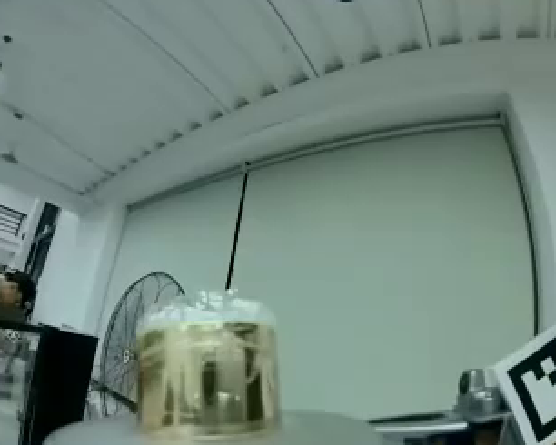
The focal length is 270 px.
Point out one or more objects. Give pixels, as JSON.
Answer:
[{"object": "gold-tinted cap", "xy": [206, 367]}]

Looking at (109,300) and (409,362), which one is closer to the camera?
(409,362)

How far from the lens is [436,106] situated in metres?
1.629

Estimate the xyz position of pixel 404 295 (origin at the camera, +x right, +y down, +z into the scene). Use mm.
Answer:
(676, 352, 1411)

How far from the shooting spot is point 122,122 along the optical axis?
2391mm

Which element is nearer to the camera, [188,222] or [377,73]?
[377,73]

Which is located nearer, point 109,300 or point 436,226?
point 436,226

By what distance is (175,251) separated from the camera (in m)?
2.416

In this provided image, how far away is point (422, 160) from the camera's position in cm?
168.9

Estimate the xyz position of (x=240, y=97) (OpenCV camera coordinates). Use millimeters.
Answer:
(-259, -997, 2173)

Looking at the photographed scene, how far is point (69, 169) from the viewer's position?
3054mm

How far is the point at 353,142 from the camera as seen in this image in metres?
1.951

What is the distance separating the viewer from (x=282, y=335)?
1.615 metres

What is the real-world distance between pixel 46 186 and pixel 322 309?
4.132m

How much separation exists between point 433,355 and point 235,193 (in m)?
1.807

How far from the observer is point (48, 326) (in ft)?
4.015

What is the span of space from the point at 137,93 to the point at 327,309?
7.286 ft

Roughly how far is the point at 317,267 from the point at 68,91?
2.531m
